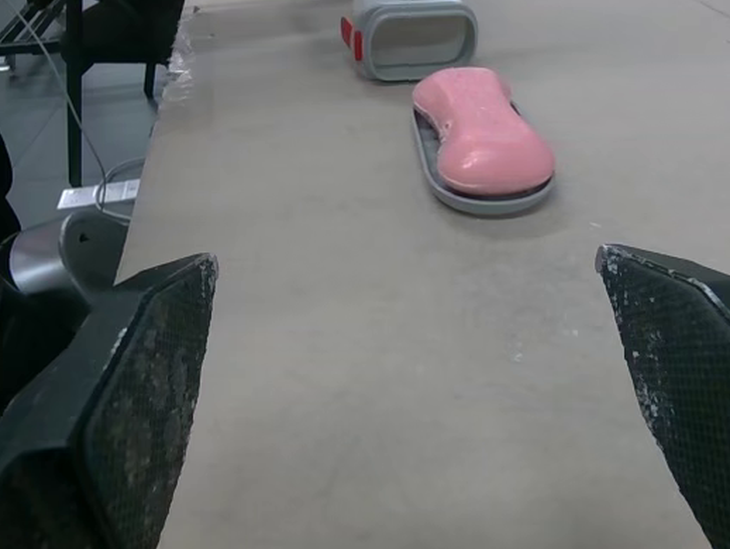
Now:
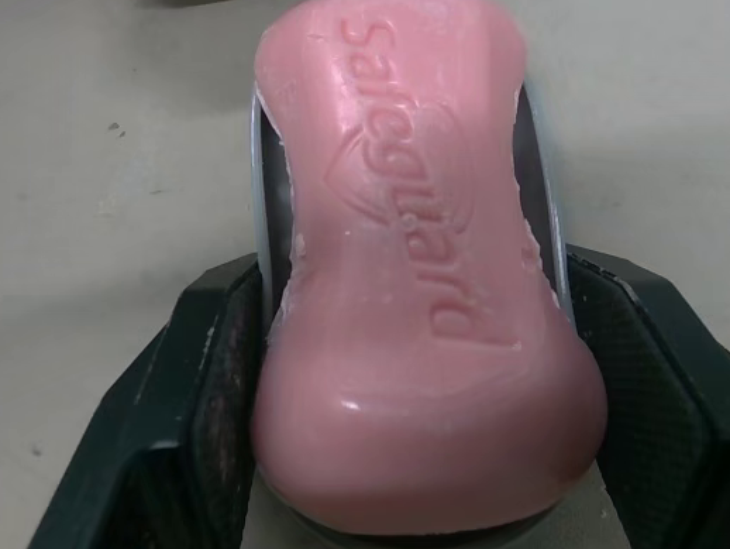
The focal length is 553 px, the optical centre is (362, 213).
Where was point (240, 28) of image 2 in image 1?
[400, 96]
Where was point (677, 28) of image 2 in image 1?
[584, 93]
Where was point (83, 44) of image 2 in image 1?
[335, 101]
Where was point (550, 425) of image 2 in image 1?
[538, 147]
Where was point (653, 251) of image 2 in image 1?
[578, 146]
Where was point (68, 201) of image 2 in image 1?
[342, 141]
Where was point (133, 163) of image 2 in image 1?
[366, 131]
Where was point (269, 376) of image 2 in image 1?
[447, 146]
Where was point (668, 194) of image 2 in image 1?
[584, 134]
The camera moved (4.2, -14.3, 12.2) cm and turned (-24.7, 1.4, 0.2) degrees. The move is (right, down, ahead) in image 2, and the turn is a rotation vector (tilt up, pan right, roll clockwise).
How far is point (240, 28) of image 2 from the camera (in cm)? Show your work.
In image 1: (400, 96)
Lens distortion: small
Corrected for the turn = (400, 96) rotated by (24.7, -1.4, -0.2) degrees = (392, -198)
Shift in y = -198 - 28 = -226 px
Pixels from centre = -198 - 213 = -411 px
Depth = (focal length * move down - pixels from centre * move ahead) / shift = (553 * (-14.3) - (-411) * 12.2) / (-226) = (-7907.9 - (-5014.2)) / (-226) = -2893.7 / (-226) = 12.8 cm
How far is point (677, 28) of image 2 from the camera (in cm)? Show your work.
In image 1: (584, 93)
Lens distortion: small
Corrected for the turn = (584, 93) rotated by (24.7, -1.4, -0.2) degrees = (614, -201)
Shift in y = -201 - 28 = -229 px
Pixels from centre = -201 - 213 = -414 px
Depth = (focal length * move down - pixels from centre * move ahead) / shift = (553 * (-14.3) - (-414) * 12.2) / (-229) = (-7907.9 - (-5050.8)) / (-229) = -2857.1 / (-229) = 12.5 cm
